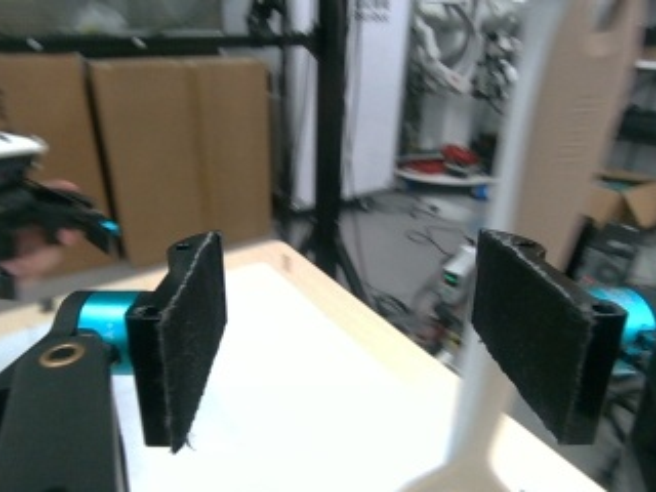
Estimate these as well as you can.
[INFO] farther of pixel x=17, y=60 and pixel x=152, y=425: Pixel x=17, y=60
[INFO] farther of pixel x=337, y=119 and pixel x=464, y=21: Pixel x=464, y=21
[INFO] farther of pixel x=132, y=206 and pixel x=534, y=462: Pixel x=132, y=206
